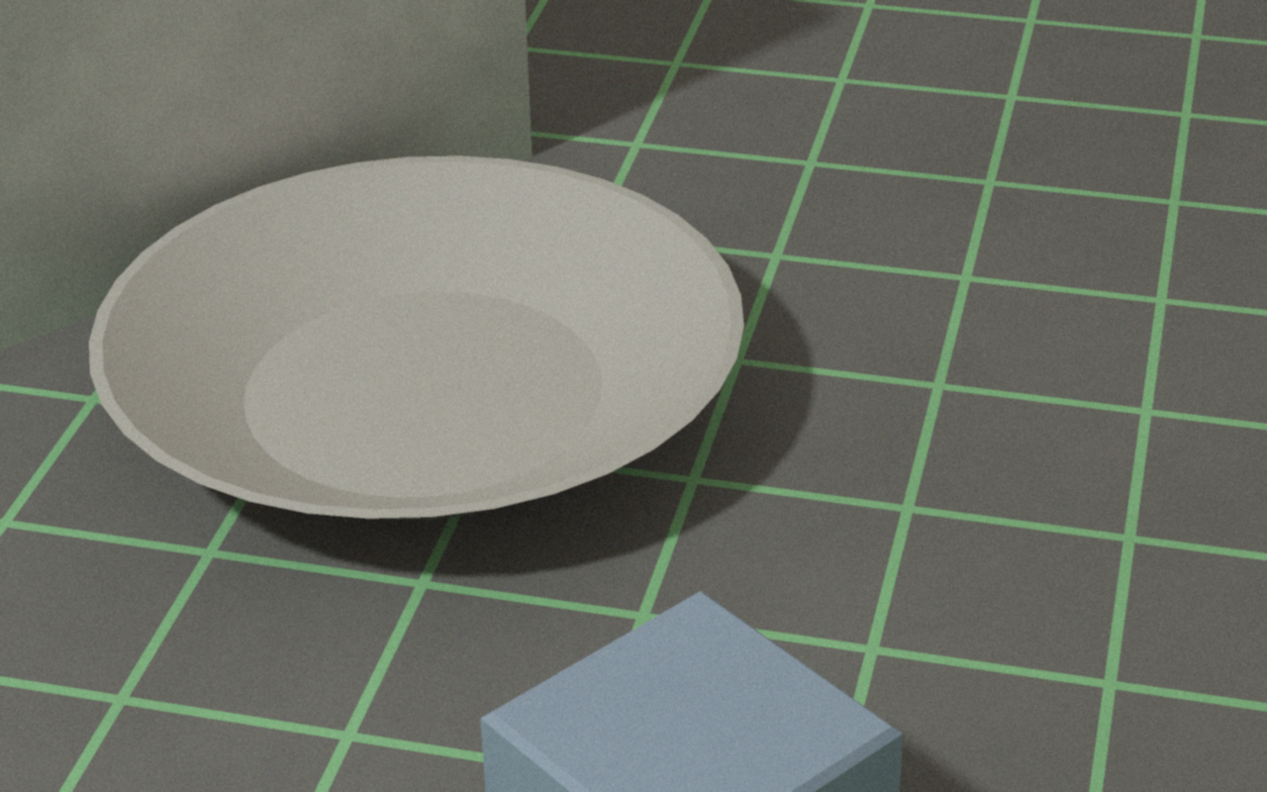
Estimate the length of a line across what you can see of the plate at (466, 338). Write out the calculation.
True span ≈ 14.8 cm
Opposite edges: (90, 338), (740, 338)
Apparent span = 740 - 90 = 650 px
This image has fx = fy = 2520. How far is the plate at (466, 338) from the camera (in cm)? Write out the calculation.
Depth = focal length × true span / apparent span = 2520 × 14.8 / 650 = 57.4 cm
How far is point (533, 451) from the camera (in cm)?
57.0
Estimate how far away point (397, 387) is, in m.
0.59
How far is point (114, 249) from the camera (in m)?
0.62
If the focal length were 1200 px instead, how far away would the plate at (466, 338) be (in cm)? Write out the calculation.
Depth = focal length × true span / apparent span = 1200 × 14.8 / 650 = 27.3 cm
